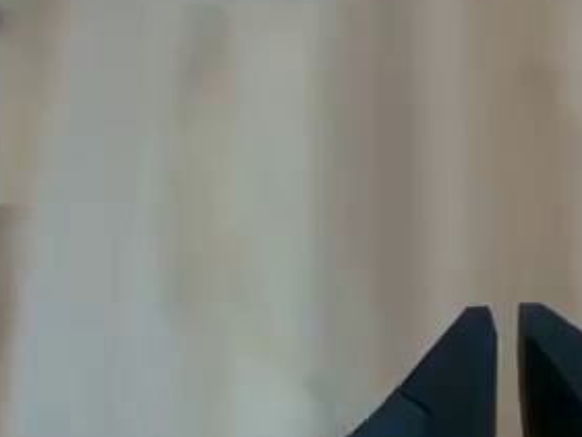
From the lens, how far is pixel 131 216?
233mm

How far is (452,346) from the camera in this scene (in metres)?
0.086

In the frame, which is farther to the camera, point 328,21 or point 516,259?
point 328,21

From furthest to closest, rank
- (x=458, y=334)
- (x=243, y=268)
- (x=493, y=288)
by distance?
(x=243, y=268)
(x=493, y=288)
(x=458, y=334)

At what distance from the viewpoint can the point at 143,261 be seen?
22.7 centimetres

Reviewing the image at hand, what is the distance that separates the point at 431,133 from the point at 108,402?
0.129m

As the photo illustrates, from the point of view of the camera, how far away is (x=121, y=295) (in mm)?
226

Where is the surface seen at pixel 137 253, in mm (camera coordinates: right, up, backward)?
(-47, -11, -229)

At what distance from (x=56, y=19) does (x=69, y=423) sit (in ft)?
0.460

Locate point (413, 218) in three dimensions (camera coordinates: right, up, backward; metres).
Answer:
(0.039, 0.000, -0.210)

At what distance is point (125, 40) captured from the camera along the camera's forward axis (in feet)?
0.831

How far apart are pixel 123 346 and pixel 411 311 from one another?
0.290 feet

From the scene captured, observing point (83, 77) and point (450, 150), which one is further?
point (83, 77)

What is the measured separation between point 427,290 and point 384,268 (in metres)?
0.015

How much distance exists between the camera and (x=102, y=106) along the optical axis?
24.8cm

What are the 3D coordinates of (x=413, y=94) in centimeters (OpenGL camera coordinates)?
(4.1, 4.2, -22.2)

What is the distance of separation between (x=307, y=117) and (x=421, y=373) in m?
0.160

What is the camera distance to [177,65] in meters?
0.246

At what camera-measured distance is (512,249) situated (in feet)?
0.654

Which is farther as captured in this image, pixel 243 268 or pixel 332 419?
pixel 243 268

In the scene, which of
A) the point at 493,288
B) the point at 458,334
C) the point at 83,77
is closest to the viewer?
the point at 458,334

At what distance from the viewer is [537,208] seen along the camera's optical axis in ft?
0.660

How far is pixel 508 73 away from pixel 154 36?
0.125 m
